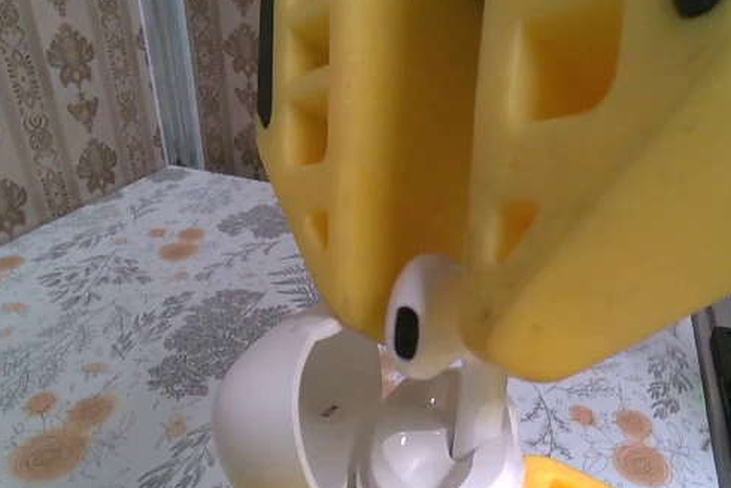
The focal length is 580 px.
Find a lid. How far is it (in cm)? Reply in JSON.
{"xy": [294, 402], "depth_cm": 6.3}
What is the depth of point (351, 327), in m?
0.074
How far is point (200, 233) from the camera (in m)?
0.660
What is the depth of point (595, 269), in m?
0.050
